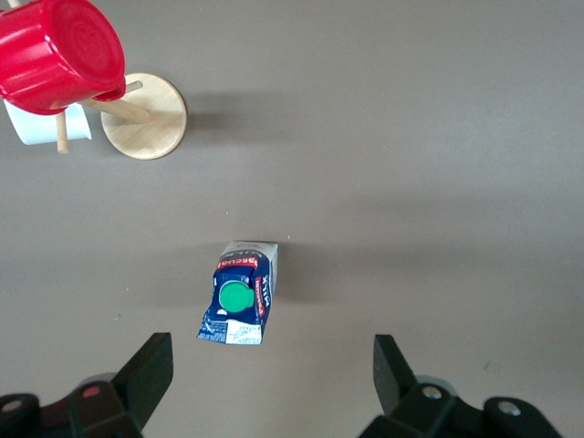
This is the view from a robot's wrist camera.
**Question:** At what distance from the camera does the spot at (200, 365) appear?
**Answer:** About 59.3 centimeters.

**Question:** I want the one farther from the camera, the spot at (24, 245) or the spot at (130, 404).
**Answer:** The spot at (24, 245).

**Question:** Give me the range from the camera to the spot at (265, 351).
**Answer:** About 59.0 centimeters.

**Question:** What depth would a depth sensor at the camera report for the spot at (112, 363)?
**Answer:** About 59.1 centimeters.

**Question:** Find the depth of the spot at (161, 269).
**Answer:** About 56.8 centimeters.

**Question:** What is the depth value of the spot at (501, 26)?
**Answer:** About 51.5 centimeters.

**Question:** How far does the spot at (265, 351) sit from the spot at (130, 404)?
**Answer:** About 50.1 centimeters.

